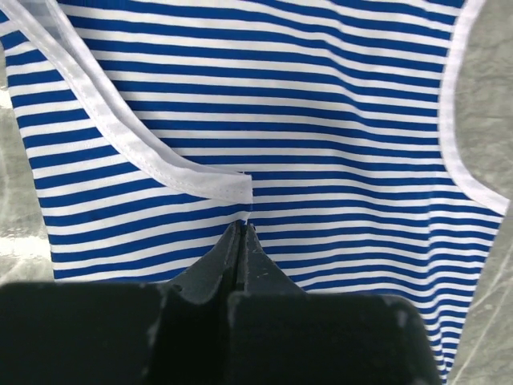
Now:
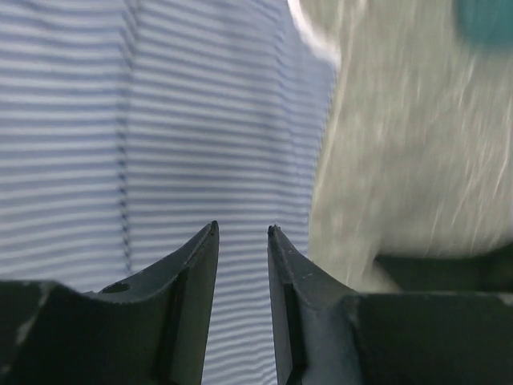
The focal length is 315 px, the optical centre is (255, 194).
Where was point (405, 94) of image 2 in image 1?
out of view
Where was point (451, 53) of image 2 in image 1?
out of view
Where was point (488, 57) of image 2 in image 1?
out of view
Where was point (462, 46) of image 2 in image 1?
out of view
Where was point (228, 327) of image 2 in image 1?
out of view
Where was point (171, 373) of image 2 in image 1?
on the gripper
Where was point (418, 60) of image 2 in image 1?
out of view
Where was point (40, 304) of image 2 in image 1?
on the gripper
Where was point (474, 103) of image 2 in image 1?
out of view
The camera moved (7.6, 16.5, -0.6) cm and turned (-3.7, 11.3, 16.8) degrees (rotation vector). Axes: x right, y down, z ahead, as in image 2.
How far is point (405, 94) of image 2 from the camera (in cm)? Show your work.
Same point in image 1: out of view, so can't triangulate
Depth ~ 37.5 cm
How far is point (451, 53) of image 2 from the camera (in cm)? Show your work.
Same point in image 1: out of view, so can't triangulate
Depth ~ 40.7 cm
